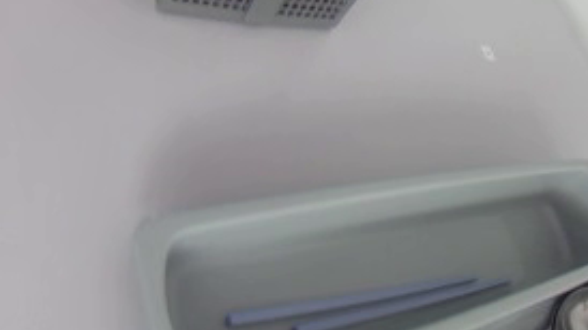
Is point (492, 157) further away from the camera than point (56, 223)?
Answer: yes
what depth is point (48, 106) at
In inches, please. Don't use digits.
Answer: ten inches
depth of point (24, 61)
In inches, please. Don't use digits.
Answer: ten inches
What distance is point (280, 275) from the camera at (inches)? Don't use digits.
Answer: ten inches
distance camera point (101, 206)
In inches, please. Don't use digits.
Answer: ten inches
What is the distance between point (101, 206) and point (56, 223), measured point to point (inches)? Don't use digits.
Answer: one inch
So how far away from us is point (402, 1) in this picture (inches)? Don't use digits.
Answer: eighteen inches
